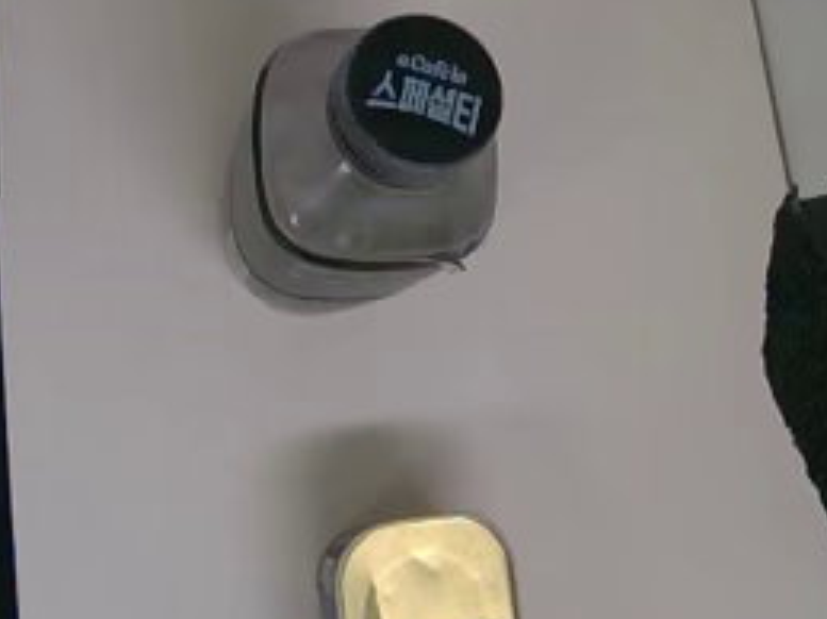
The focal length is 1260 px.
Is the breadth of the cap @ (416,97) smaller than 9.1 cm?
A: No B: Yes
B
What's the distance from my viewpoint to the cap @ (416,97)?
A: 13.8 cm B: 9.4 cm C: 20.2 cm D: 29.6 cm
D
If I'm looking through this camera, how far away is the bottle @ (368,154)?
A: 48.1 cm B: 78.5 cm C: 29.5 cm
C
